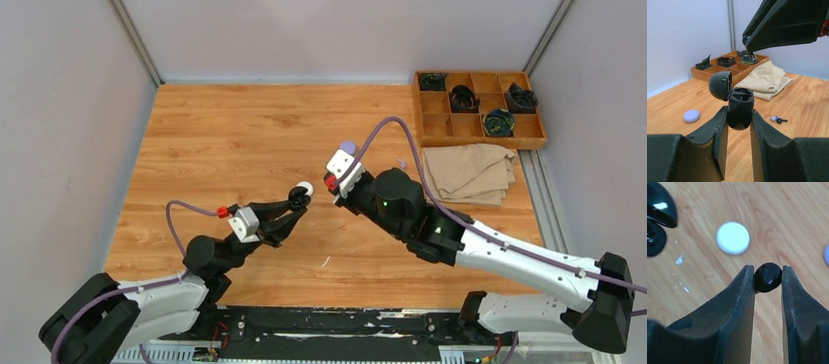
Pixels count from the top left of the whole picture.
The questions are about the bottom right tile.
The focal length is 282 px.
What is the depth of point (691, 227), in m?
0.413
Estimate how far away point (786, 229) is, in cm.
47.5
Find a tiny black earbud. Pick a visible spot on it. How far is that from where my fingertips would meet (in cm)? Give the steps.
Where the fingertips would meet: at (768, 273), depth ≈ 14.9 cm
Tiny black earbud: at (767, 274), depth ≈ 13.8 cm
Forward = object depth - fingertip depth = 13.8 - 14.9 = -1.1 cm
Right of the fingertips ≈ 0.0 cm
Down from the fingertips ≈ -0.1 cm
Total distance = √(forward² + right² + down²) = √((-1.1)² + 0.0² + (-0.1)²) = 1.1 cm
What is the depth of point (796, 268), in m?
0.453
